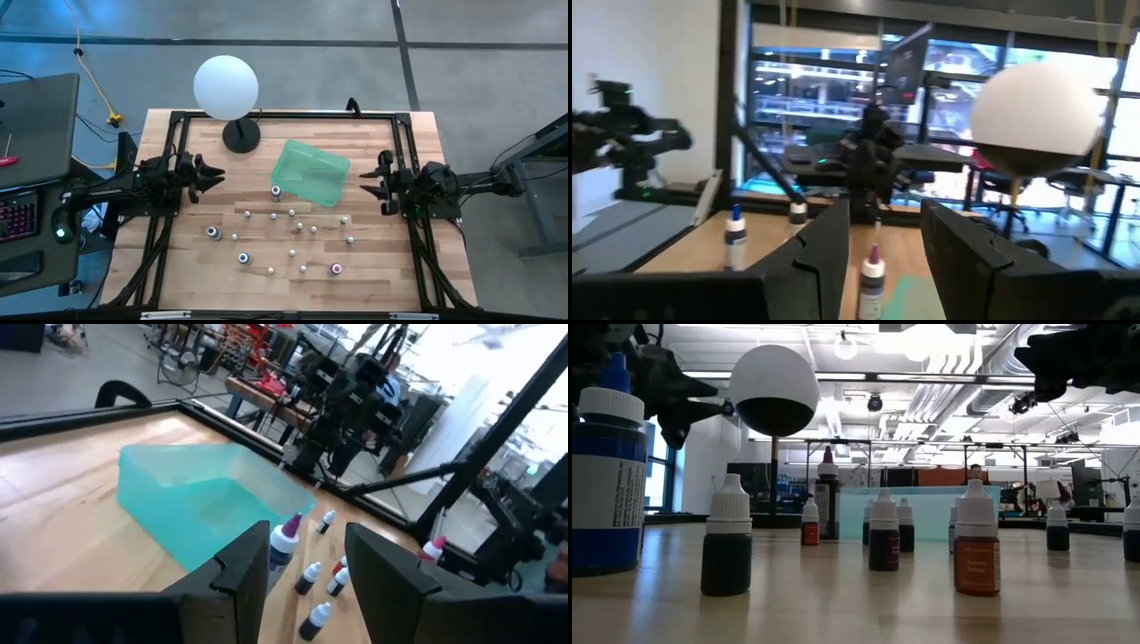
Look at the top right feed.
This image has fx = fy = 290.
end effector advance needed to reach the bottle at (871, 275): 19.4 centimeters
